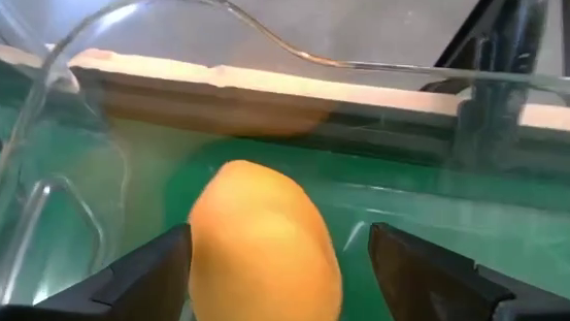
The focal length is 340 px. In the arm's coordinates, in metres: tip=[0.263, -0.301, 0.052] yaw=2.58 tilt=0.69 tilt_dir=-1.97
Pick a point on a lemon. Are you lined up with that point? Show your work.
Lemon: at (264, 263)
Where the gripper would land, going straight down: (286, 237)
Error right in the image ≈ -0.007 m
Error up in the image ≈ -0.009 m
Image right, in the arm's axes = (cos(yaw), sin(yaw)) = (cos(2.58), sin(2.58)) = (-0.846, 0.533)
Image up, in the arm's axes = (-sin(yaw), cos(yaw)) = (-0.533, -0.846)
Move = error right × image right + error up × image up = -0.007 × (-0.846, 0.533) + (-0.009) × (-0.533, -0.846) = (0.011, 0.004) m
Goal = tip + move = (0.263, -0.301) + (0.011, 0.004) = (0.274, -0.297) m
Distance to move = √(0.011² + 0.004²) = 0.012 m
Lined up (within 0.02 m)? 0.012 < 0.02, so yes
